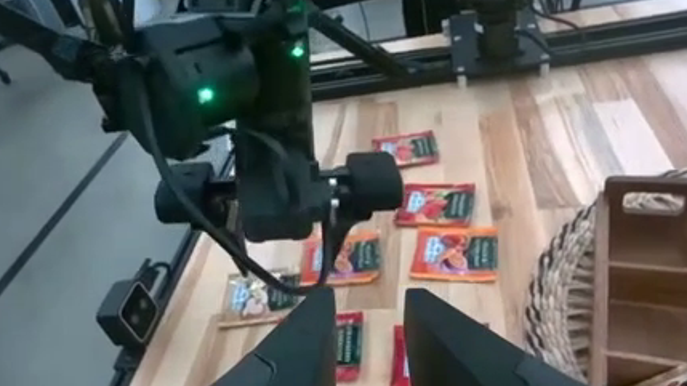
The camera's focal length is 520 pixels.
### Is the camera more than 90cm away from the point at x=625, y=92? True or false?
false

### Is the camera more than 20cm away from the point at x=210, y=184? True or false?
true

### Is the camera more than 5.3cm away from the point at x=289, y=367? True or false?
true

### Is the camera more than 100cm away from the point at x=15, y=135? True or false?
true

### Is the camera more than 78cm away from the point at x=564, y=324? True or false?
false

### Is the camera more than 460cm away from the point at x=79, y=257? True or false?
false

